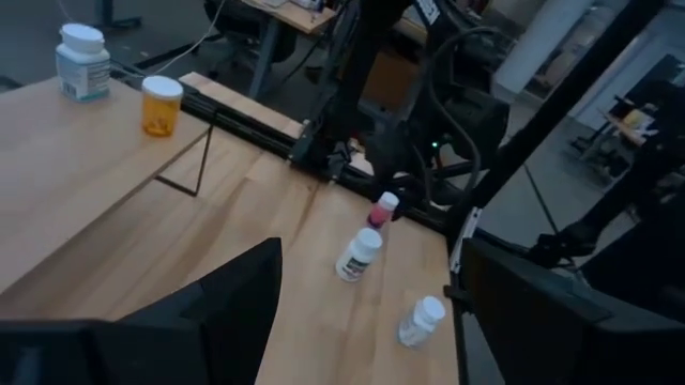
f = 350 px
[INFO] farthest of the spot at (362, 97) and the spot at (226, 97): the spot at (362, 97)
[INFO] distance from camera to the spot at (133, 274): 18.2 in
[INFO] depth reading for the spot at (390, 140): 19.5 in
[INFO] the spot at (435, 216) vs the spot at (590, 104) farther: the spot at (590, 104)
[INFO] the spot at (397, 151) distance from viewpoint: 19.2 in
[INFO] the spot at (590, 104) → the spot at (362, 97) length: 199.9 in
